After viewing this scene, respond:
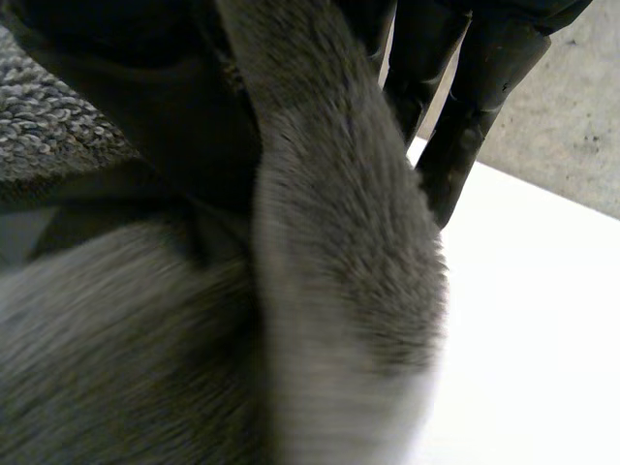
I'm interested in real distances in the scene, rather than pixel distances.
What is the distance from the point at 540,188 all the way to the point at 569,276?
0.231m

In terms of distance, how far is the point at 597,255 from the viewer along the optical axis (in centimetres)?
34.9

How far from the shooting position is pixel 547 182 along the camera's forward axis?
0.495m

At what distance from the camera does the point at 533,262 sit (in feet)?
1.007

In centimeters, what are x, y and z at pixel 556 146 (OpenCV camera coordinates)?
(31.8, -10.5, 48.1)

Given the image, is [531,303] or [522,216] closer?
[531,303]

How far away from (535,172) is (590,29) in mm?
170

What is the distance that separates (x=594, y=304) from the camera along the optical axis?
27.9 centimetres

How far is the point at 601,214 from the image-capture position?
0.457 metres

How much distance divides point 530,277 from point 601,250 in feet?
0.448

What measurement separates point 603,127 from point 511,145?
98 mm

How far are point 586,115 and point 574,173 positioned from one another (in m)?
0.070

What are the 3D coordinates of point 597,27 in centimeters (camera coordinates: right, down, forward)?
(33.2, -23.1, 43.3)

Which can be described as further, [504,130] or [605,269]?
[504,130]

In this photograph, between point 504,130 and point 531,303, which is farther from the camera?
point 504,130

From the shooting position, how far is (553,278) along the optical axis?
0.967 ft

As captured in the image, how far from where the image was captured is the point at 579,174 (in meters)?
0.475

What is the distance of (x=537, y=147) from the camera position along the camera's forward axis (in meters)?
0.493

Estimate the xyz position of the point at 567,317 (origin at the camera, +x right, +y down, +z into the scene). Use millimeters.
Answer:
(180, 61, 261)

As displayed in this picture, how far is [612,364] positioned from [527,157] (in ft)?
1.105

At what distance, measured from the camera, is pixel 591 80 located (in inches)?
17.61
